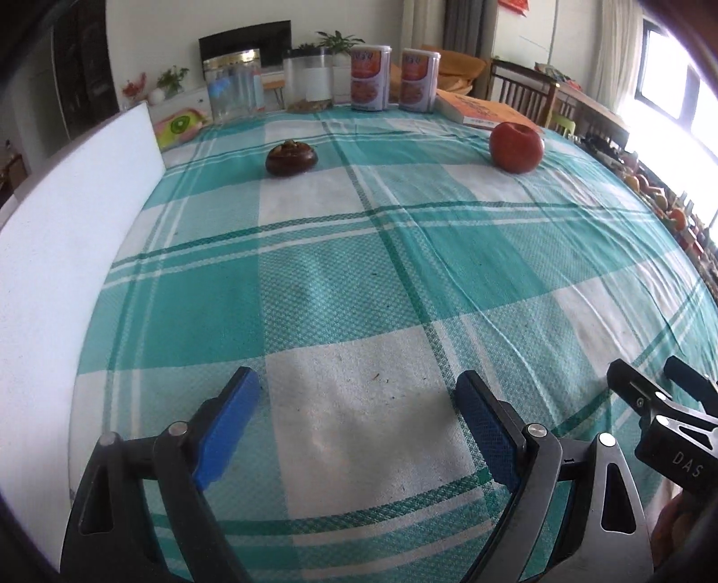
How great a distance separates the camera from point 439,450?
0.097 meters

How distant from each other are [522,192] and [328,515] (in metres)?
0.302

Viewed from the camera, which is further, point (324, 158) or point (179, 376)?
point (324, 158)

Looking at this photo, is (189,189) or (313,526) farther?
(189,189)

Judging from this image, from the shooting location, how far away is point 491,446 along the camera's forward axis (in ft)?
0.243

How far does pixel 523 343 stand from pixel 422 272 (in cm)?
7.2

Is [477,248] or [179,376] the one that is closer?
[179,376]

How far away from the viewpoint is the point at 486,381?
0.115 metres

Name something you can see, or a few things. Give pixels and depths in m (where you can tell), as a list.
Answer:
- orange book [485,110]: 0.381 m
- red apple [516,147]: 0.232 m
- dark purple mangosteen [292,158]: 0.215 m
- white board [67,233]
- green checked tablecloth [359,269]: 0.158 m

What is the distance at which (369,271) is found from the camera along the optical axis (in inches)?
6.22

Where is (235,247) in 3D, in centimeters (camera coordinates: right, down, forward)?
(-7.9, -3.2, 16.9)

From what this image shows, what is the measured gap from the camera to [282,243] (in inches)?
6.74

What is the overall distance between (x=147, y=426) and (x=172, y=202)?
8.07 inches

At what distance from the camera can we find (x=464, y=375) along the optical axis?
10.5cm

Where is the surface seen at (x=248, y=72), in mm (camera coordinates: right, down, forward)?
(-159, -335, 289)

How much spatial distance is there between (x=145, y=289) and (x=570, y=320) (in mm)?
278

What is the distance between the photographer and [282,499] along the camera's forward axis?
0.084 metres

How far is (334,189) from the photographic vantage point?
0.694 ft
